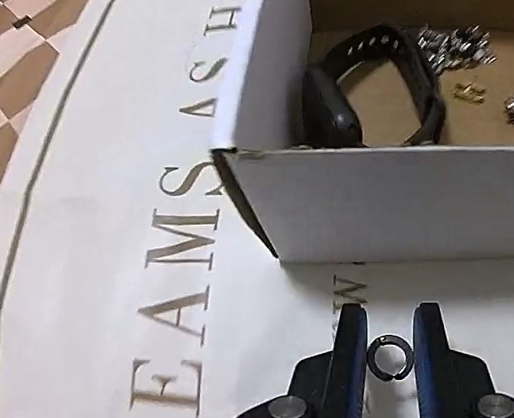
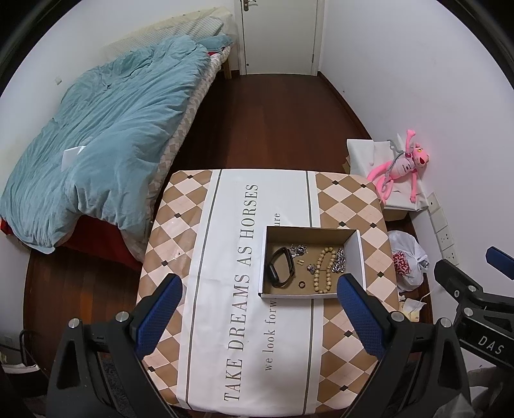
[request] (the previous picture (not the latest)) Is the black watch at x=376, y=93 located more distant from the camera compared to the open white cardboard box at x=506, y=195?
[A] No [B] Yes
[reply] [B]
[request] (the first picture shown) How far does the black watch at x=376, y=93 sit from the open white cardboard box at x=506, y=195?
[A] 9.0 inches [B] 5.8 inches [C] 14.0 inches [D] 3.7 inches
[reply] [D]
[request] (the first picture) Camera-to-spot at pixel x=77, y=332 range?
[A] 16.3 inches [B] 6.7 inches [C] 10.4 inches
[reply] [B]
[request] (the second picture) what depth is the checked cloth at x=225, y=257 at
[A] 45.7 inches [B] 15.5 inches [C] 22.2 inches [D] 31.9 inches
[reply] [B]
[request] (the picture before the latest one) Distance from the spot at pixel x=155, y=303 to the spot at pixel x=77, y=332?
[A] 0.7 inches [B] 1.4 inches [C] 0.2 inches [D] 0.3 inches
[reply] [B]
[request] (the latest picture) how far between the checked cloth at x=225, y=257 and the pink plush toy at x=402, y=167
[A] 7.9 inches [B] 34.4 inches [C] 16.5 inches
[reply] [B]
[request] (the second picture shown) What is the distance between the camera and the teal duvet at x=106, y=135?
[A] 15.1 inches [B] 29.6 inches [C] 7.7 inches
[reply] [A]
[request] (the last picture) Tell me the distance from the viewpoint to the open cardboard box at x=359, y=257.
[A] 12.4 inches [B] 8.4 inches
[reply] [A]
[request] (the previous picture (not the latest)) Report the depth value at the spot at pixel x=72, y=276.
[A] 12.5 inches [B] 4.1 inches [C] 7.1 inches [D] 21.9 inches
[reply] [C]
